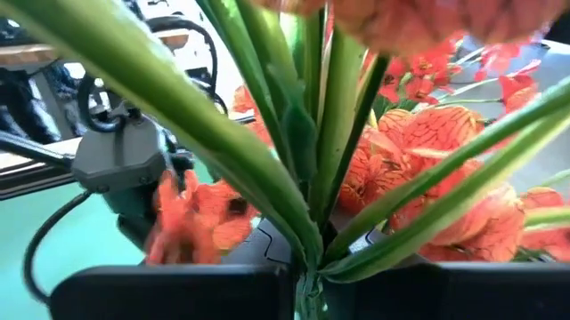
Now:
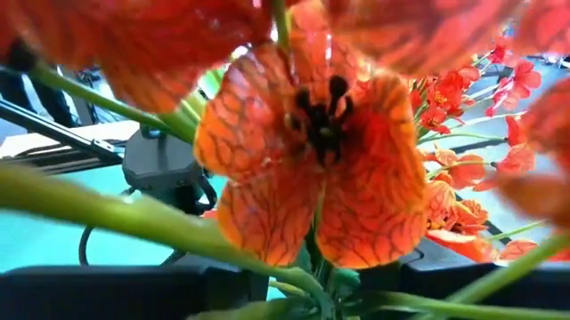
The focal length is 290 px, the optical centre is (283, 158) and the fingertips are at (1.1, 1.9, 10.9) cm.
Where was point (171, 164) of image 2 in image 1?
[128, 159]
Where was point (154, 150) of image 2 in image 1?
[110, 145]
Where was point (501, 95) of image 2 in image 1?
[490, 56]
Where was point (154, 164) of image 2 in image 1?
[109, 161]
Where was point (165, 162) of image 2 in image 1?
[121, 157]
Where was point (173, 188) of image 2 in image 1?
[134, 186]
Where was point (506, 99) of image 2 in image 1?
[495, 59]
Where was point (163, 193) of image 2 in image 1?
[125, 194]
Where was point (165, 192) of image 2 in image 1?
[127, 192]
